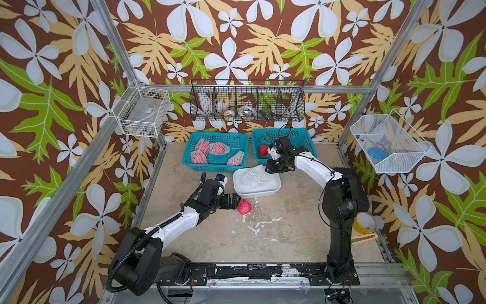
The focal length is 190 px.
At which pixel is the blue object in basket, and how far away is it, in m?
(377, 153), 0.816 m
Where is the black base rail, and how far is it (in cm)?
(317, 275), 75.4 cm
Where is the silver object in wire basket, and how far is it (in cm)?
(246, 111), 98.4 cm
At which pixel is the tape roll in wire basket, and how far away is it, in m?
(229, 113), 0.976 m
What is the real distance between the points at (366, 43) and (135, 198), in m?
1.311
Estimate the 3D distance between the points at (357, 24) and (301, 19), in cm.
23.8
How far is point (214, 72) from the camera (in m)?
0.900
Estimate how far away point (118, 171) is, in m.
0.827
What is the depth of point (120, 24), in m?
0.754
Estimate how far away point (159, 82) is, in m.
0.937
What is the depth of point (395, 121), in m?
0.801
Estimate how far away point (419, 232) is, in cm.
69.7
